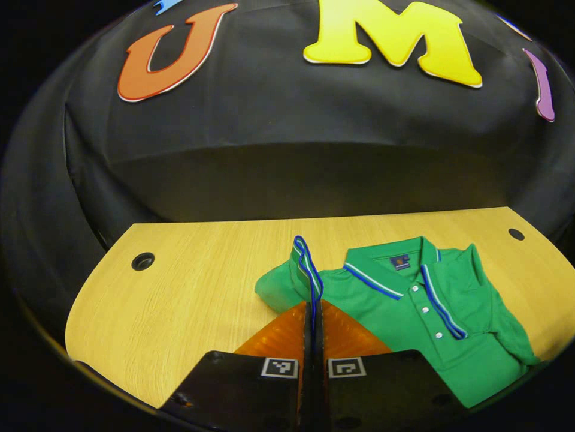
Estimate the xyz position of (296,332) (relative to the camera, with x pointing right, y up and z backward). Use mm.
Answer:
(3, -80, -97)

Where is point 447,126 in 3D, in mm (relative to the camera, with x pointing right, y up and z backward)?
(268, 181, -207)

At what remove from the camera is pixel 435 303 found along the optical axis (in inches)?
7.03

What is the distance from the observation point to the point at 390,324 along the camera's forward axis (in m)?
0.174

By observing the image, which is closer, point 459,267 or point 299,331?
point 299,331

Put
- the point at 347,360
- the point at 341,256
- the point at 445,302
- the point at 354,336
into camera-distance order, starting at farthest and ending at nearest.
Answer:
the point at 341,256, the point at 445,302, the point at 354,336, the point at 347,360

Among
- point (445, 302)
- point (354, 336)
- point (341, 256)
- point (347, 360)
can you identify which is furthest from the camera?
point (341, 256)

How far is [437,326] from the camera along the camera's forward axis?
150 mm

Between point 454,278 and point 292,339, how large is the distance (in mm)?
296

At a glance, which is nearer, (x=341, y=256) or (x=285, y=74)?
(x=285, y=74)

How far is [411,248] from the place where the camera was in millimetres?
279

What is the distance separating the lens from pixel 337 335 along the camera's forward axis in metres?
0.090

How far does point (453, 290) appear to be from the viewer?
188 millimetres

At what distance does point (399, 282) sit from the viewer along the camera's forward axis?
227mm

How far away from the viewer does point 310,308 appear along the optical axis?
130mm

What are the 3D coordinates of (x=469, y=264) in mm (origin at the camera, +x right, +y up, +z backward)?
(325, -101, -217)

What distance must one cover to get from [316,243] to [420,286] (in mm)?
195

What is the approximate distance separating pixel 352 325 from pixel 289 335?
41 mm

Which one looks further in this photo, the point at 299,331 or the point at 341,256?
the point at 341,256

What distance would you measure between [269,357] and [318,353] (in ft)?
0.085

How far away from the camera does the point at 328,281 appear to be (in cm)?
24.3

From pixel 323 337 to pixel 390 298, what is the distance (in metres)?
0.175

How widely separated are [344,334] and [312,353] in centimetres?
2.4
